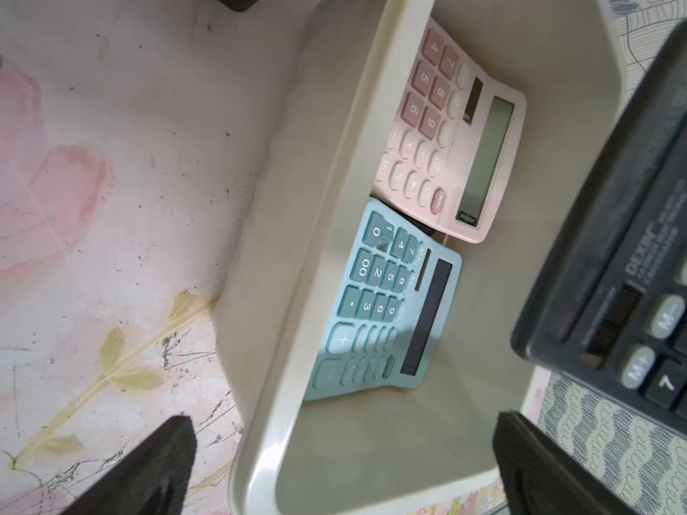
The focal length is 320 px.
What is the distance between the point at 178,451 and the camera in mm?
90

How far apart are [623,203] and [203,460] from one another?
30.1cm

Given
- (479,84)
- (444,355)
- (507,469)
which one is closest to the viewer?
(507,469)

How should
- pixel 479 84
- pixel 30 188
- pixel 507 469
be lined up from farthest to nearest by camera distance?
1. pixel 479 84
2. pixel 30 188
3. pixel 507 469

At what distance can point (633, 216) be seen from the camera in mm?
113

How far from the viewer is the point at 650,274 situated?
0.119 metres

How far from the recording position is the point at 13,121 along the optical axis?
158mm

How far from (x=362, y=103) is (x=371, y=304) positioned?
0.446 feet

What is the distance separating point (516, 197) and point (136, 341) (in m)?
0.307

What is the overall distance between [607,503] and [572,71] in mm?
269

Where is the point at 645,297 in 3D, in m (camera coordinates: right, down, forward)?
(0.115, 0.014, 0.121)

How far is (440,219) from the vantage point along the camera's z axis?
9.48 inches

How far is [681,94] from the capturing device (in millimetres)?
105

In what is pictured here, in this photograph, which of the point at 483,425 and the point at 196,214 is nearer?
the point at 196,214

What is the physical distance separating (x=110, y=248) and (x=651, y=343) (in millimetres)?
270

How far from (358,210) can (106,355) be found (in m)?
0.188

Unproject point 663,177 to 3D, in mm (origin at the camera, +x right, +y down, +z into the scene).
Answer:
(113, -27, 112)

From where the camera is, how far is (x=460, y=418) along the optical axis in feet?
0.845

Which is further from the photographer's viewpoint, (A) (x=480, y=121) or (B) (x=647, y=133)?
(A) (x=480, y=121)

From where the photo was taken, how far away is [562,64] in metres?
0.230

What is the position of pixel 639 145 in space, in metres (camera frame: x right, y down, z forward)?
(0.099, -0.035, 0.106)

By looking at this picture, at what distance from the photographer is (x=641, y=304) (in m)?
0.121

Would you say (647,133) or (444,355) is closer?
(647,133)
